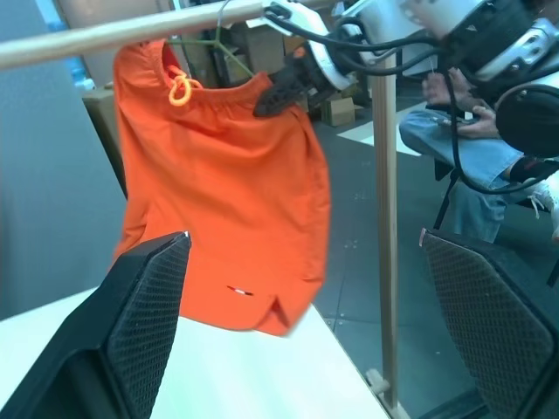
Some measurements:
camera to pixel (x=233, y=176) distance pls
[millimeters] 412 millimeters from the camera.
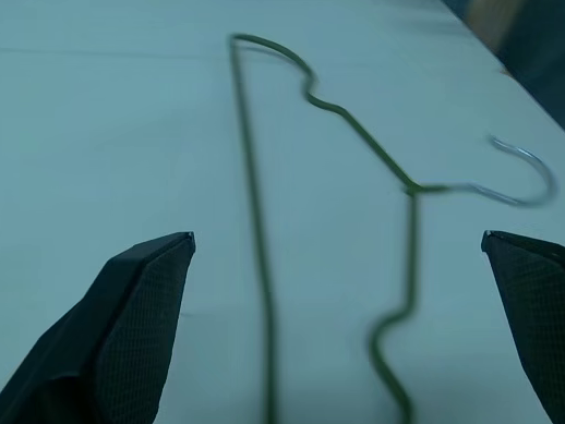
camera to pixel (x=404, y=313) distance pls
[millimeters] 167 millimeters from the camera.
